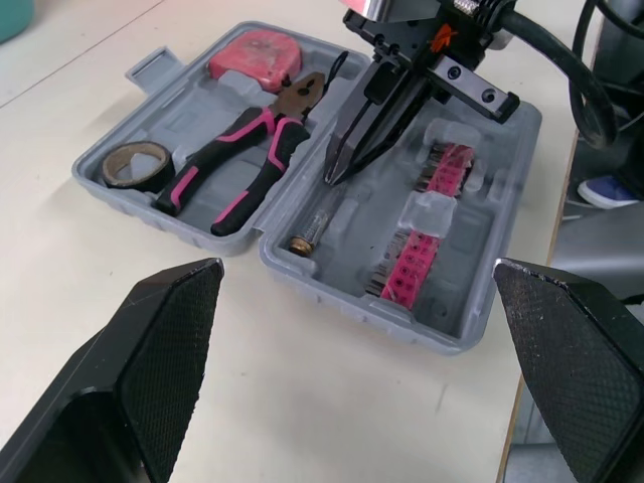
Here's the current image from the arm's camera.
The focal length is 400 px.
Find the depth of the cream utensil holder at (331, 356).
no cream utensil holder in this image
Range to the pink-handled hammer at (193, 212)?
not in the image
Need depth of point (370, 393) from the camera.
18.6 centimetres
For this image, determine the depth of the tool case at (186, 230).
21.7 centimetres
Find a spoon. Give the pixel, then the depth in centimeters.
spoon not visible
How far off is point (430, 205) from whoever took this picture?
23.1 centimetres
